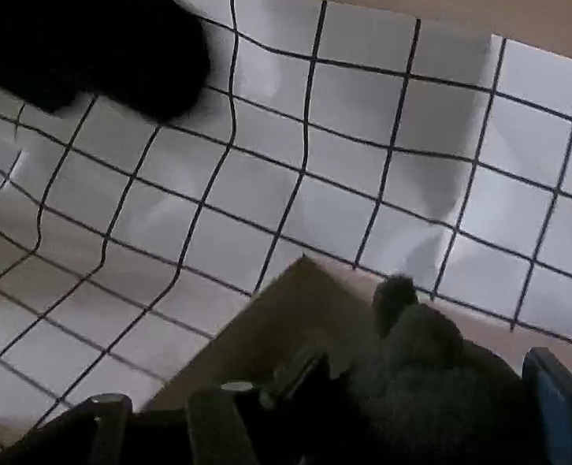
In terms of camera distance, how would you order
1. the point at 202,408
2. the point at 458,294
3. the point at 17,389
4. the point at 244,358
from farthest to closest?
the point at 458,294, the point at 17,389, the point at 244,358, the point at 202,408

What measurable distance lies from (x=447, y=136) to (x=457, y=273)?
7.8 cm

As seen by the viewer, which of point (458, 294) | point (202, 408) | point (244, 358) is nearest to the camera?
point (202, 408)

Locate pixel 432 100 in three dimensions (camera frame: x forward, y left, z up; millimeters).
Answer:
(293, -74, 68)

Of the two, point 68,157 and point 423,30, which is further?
point 68,157

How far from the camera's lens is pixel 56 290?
0.333m

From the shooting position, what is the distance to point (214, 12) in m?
0.300

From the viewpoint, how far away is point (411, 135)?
0.302 m

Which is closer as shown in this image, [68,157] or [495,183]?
[495,183]

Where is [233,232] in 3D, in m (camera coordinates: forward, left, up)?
(0.345, 0.031, 0.000)

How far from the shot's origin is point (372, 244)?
336mm

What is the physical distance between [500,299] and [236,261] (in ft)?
0.498

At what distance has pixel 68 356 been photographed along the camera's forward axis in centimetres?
29.1

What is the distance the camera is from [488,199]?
30.3 centimetres

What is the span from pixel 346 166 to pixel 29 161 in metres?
0.207

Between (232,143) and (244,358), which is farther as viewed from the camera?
(232,143)

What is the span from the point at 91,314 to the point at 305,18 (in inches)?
7.66

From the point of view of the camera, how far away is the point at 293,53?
0.291 m

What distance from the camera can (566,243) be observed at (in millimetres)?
281

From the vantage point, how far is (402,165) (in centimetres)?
31.2

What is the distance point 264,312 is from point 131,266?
0.142 m

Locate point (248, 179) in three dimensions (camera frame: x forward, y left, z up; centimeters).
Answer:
(34.8, 2.2, 3.1)

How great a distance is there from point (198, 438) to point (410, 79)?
0.244 meters
